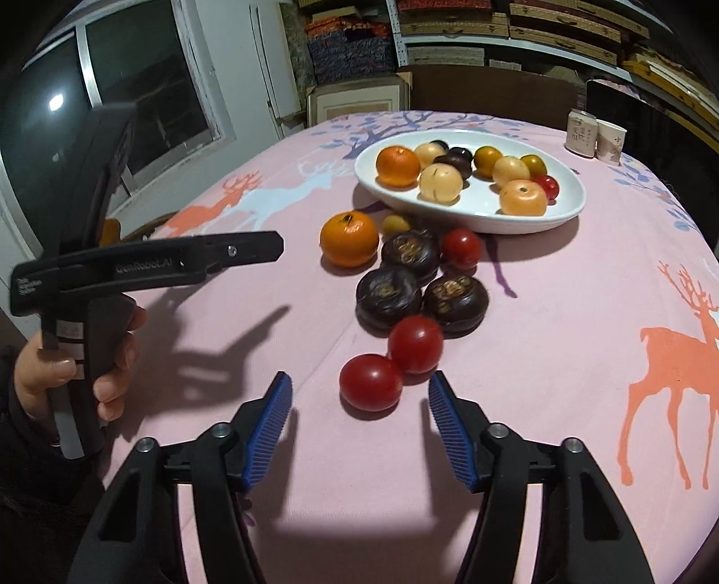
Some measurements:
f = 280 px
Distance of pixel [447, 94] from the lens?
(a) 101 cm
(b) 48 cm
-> a
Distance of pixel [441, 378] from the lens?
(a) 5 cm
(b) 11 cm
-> b
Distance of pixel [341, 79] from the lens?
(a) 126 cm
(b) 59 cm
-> a
